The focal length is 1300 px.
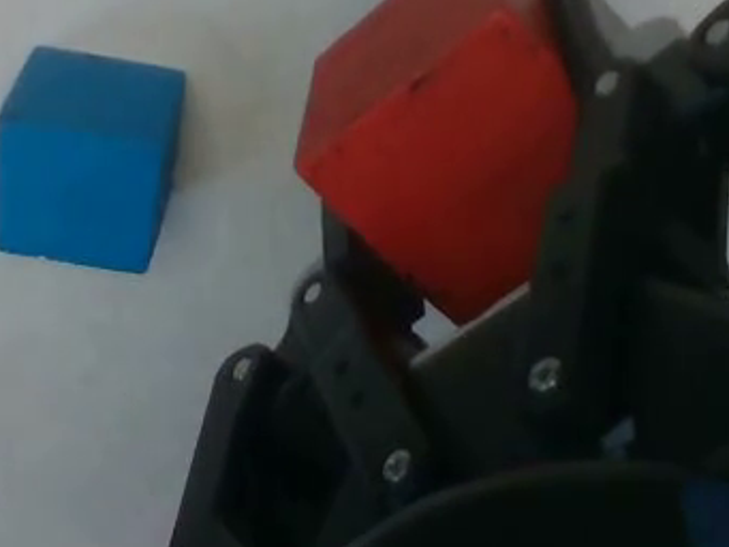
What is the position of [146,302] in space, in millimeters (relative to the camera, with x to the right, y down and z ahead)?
(-81, 11, 477)

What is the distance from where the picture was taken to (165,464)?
1.717 feet

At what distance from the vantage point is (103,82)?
0.407 metres

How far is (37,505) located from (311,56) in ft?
0.786

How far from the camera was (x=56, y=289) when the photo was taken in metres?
0.475

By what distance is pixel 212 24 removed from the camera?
41.2cm

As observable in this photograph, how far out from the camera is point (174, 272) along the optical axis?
46.8 centimetres

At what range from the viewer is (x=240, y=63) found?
420mm

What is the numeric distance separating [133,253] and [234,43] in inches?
2.94

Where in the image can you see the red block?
(447, 148)

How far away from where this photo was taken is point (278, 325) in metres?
0.480

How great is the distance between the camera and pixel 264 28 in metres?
0.413

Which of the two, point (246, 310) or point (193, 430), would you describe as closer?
point (246, 310)

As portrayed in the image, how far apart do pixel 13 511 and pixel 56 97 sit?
22.1 centimetres

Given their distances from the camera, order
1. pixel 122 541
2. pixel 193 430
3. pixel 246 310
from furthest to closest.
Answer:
1. pixel 122 541
2. pixel 193 430
3. pixel 246 310

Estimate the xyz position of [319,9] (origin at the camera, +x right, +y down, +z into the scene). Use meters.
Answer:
(-0.014, -0.083, 0.408)

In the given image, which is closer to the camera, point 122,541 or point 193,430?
point 193,430

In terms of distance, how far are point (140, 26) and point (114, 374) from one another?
0.147 meters
